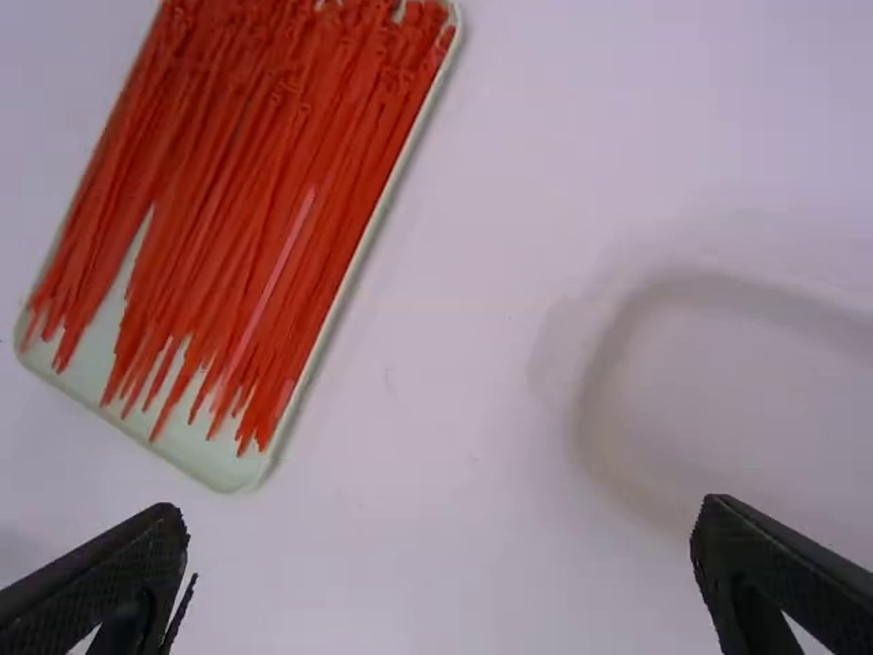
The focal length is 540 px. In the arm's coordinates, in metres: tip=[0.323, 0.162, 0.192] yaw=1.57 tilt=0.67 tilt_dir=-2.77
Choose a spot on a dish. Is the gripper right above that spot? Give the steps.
Dish: pixel (737, 397)
Where the gripper would land: (554, 452)
Error right in the picture ≈ 0.099 m
Error up in the picture ≈ 0.030 m
Picture right, in the arm's axes = (cos(yaw), sin(yaw)) = (cos(1.57), sin(1.57)) = (0.001, 1.000)
Picture up, in the arm's axes = (-sin(yaw), cos(yaw)) = (-1.000, 0.001)
Move = error right × picture right + error up × picture up = 0.099 × (0.001, 1.000) + 0.030 × (-1.000, 0.001) = (-0.030, 0.099) m
Goal = tip + move = (0.323, 0.162) + (-0.030, 0.099) = (0.293, 0.261) m
Length of the move = √((-0.030)² + 0.099²) = 0.103 m
Lined up (within 0.02 m)? 0.103 ≥ 0.02, so no
